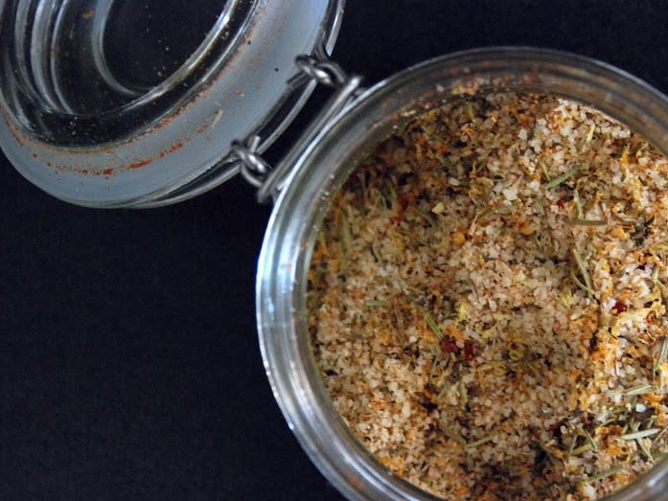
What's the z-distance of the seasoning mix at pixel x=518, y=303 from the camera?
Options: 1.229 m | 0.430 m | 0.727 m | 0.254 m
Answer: 0.254 m
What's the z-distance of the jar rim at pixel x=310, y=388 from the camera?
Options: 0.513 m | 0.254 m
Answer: 0.254 m
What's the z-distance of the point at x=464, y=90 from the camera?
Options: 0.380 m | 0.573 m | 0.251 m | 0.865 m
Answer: 0.251 m
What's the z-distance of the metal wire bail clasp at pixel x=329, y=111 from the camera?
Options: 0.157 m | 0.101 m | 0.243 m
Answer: 0.243 m
